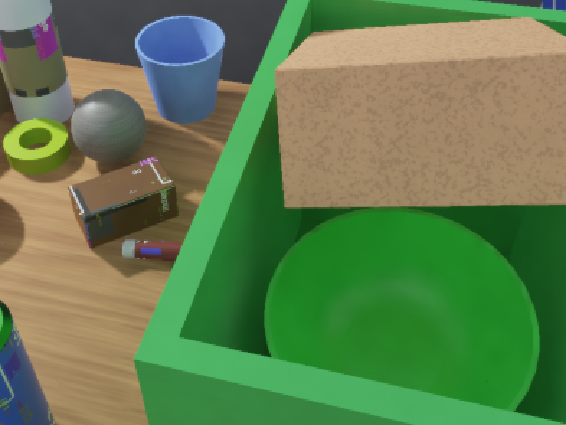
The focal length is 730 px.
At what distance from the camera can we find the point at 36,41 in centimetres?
64.4

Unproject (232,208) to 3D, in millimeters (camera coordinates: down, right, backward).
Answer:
(-2, -24, -349)

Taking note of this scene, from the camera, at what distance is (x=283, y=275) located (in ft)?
1.357

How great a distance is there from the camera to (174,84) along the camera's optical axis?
67.3 cm

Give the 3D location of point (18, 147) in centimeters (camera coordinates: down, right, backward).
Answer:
(-6.0, -24.8, -66.5)

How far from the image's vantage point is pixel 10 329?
0.398 meters

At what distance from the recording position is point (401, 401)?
0.275m

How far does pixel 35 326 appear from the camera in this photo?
0.554 metres

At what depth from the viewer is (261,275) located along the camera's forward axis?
471 mm

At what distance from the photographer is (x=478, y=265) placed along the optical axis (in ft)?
1.395

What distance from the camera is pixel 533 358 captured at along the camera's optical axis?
0.378 m
